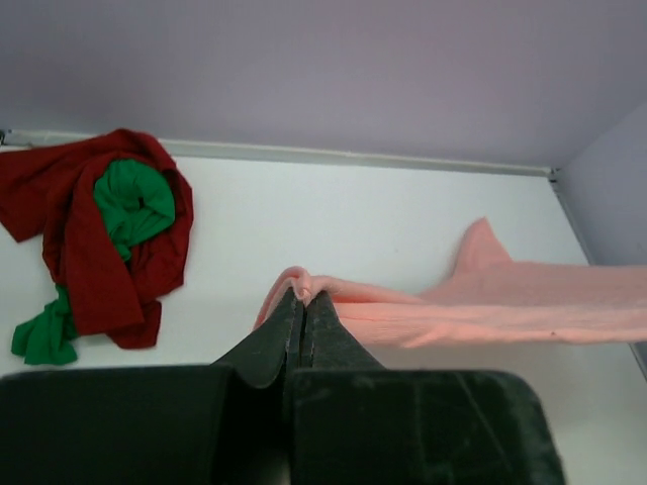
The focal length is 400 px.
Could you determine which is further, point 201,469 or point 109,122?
point 109,122

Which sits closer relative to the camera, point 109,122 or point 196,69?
point 196,69

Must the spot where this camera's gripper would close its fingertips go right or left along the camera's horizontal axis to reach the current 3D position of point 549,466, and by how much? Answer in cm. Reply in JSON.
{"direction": "right", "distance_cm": 2.3}

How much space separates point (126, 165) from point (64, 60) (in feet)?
0.574

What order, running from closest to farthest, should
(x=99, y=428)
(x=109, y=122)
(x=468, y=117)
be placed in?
(x=99, y=428)
(x=109, y=122)
(x=468, y=117)

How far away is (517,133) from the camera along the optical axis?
834 mm

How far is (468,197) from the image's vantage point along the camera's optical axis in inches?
33.04

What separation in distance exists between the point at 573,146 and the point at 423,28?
0.535m

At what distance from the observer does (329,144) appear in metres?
0.789

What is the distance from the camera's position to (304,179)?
2.446 ft

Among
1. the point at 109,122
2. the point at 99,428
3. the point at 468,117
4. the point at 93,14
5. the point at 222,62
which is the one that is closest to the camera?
the point at 99,428

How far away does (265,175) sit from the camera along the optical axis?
2.381 feet

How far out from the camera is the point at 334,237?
69.9 centimetres

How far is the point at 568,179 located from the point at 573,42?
0.412 m

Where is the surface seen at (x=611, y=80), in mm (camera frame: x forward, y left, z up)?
(724, -527, 311)

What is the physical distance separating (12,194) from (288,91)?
446mm

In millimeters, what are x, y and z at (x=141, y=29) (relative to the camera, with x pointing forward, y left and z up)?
(532, 252, 297)

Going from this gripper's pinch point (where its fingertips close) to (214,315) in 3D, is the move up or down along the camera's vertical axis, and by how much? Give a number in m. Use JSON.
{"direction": "down", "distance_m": 0.083}

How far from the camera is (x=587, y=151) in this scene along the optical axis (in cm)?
91.0

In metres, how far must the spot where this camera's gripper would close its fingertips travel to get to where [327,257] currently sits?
0.528

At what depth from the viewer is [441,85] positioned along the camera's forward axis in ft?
2.250

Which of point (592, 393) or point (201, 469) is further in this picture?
point (592, 393)

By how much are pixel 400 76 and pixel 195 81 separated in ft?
1.093

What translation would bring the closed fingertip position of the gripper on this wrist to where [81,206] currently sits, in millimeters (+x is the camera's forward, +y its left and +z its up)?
(366, 316, 71)

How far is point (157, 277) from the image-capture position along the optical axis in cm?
55.0

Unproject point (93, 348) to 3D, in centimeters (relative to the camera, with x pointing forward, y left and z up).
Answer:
(52.0, 30.9, -13.3)

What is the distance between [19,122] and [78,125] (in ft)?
0.281
